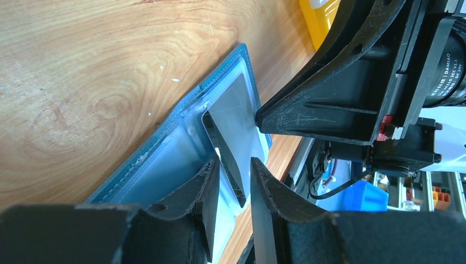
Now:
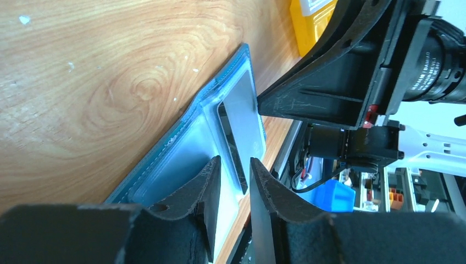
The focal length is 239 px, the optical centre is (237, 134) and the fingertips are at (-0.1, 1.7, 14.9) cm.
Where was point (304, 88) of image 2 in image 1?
[310, 101]
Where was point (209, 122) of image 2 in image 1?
[192, 133]
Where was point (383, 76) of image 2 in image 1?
[399, 83]
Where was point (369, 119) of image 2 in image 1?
[383, 131]
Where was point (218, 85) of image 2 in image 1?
[203, 92]
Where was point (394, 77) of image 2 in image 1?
[413, 85]
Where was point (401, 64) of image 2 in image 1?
[420, 69]
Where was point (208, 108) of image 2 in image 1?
[191, 118]
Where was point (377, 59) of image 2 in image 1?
[393, 65]
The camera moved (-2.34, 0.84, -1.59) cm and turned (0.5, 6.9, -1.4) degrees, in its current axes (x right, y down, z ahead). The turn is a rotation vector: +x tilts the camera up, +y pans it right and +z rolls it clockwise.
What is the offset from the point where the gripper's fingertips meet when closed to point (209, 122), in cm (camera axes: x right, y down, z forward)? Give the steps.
In image 1: (192, 133)
Lens distortion: small
Without the rotation = (192, 133) rotated by (-0.5, -6.9, 1.4) degrees = (161, 134)
Shift in x = 161 - 209 = -48 px
Pixels from centre = 161 - 237 = -76 px
Depth = (focal length * move right - pixels from centre * move ahead) / shift = (239 * (-2.34) - (-76) * (-1.59)) / (-48) = (-559.26 - 120.84) / (-48) = -680.1 / (-48) = 14.2 cm
Right of the camera = (x - centre x) * depth / focal length = (209 - 237) * 14.2 / 239 = -1.7 cm
Down from the camera = (y - centre y) * depth / focal length = (122 - 134) * 14.2 / 239 = -0.7 cm
From the fingertips = (right, down, depth) - fingertips = (-1.7, -0.7, 14.2) - (-0.1, 1.7, 14.9) = (-1.6, -2.4, -0.7) cm
Is that point where the fingertips would close? no
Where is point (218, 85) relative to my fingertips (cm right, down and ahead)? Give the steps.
In image 1: (203, 92)
Lens distortion: small
Without the rotation = (203, 92) rotated by (-0.5, -6.9, 1.4) degrees = (174, 92)
Shift in x = 174 - 218 = -44 px
Pixels from centre = 174 - 237 = -63 px
Depth = (focal length * move right - pixels from centre * move ahead) / shift = (239 * (-2.34) - (-63) * (-1.59)) / (-44) = (-559.26 - 100.17) / (-44) = -659.43 / (-44) = 15.0 cm
Right of the camera = (x - centre x) * depth / focal length = (218 - 237) * 15.0 / 239 = -1.2 cm
Down from the camera = (y - centre y) * depth / focal length = (85 - 134) * 15.0 / 239 = -3.1 cm
From the fingertips = (right, down, depth) - fingertips = (-1.2, -3.1, 15.0) - (-0.1, 1.7, 14.9) = (-1.1, -4.8, 0.1) cm
Is that point where the fingertips would close? no
